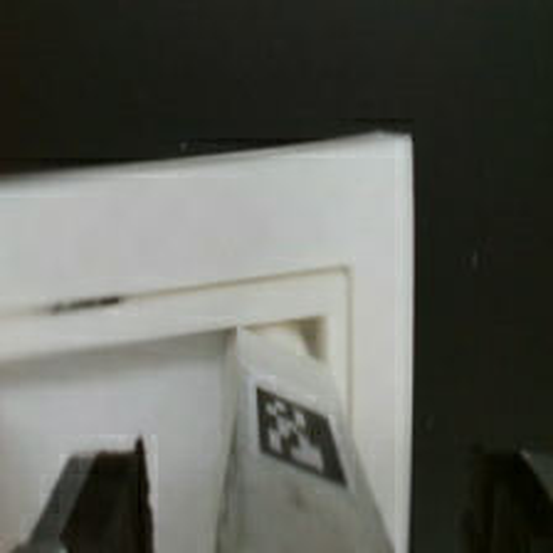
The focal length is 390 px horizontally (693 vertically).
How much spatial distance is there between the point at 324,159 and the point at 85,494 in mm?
79

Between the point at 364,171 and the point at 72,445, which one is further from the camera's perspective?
the point at 72,445

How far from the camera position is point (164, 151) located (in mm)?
138

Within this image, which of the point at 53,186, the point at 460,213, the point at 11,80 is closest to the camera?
the point at 53,186

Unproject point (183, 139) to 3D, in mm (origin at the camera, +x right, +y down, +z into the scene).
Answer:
(-34, -26, 138)

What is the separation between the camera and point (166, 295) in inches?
4.63

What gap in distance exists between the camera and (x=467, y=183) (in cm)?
15.3

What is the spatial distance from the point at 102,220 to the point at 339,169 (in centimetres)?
6.9

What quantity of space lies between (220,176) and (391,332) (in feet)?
0.200

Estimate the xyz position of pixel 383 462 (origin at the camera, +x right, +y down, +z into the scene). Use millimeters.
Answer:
(35, 36, 132)

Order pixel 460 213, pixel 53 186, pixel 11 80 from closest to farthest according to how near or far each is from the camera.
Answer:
pixel 53 186, pixel 11 80, pixel 460 213

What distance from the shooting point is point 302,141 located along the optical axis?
0.470ft

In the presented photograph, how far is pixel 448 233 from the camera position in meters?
0.155

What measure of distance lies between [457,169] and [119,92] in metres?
0.126

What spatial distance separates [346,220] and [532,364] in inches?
4.09

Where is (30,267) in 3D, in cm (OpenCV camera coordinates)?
(-7.1, -0.1, 11.1)

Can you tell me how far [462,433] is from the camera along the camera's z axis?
0.551 feet

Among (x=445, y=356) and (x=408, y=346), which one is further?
(x=445, y=356)

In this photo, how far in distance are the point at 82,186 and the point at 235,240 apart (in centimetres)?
4.3

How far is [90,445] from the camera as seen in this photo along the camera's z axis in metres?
0.147

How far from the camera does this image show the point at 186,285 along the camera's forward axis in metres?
0.117

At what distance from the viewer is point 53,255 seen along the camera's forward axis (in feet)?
0.365

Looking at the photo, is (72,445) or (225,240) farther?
(72,445)
